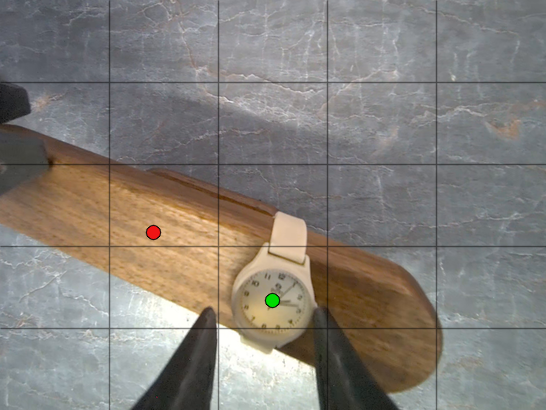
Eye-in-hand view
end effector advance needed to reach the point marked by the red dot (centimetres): 2
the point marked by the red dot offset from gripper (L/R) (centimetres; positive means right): -5
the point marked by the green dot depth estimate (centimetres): 9
